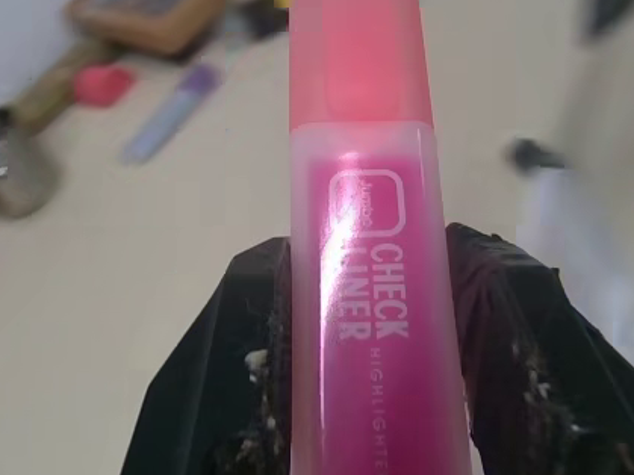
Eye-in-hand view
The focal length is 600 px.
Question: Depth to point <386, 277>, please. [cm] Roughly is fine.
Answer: 9 centimetres

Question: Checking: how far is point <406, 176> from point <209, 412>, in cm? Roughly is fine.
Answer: 5 centimetres

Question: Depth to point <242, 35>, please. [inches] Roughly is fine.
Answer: 22 inches

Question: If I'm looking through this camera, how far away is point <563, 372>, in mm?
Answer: 63 millimetres

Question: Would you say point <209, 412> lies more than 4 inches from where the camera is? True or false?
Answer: false

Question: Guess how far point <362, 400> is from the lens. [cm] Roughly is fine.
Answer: 8 centimetres

